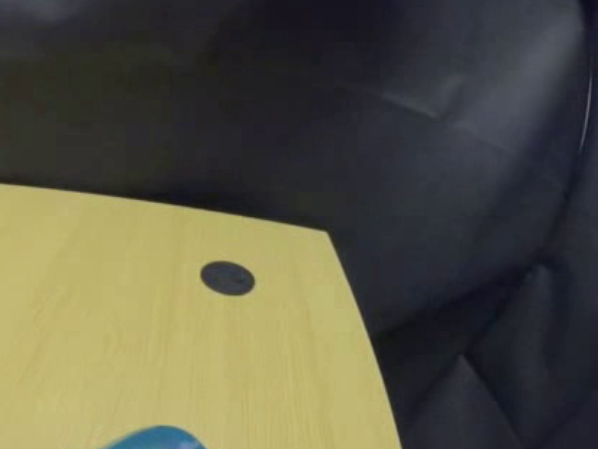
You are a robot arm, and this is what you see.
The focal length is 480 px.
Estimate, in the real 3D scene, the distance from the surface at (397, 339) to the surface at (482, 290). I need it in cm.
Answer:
17.5 centimeters
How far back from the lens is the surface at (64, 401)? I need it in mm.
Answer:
265 millimeters
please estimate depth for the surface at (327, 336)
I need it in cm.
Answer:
41.2 centimeters
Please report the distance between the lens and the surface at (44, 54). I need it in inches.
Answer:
17.1 inches
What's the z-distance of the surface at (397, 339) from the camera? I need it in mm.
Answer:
749 millimeters
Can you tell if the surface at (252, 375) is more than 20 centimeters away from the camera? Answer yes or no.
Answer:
yes
